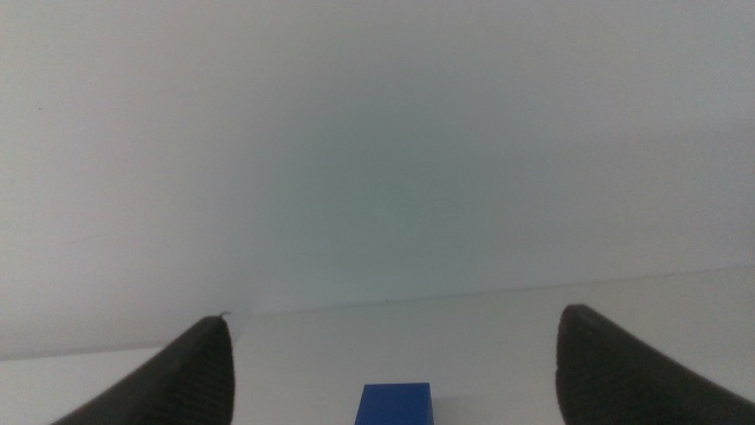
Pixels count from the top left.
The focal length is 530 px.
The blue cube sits 28.3 cm from the gripper's fingertips.
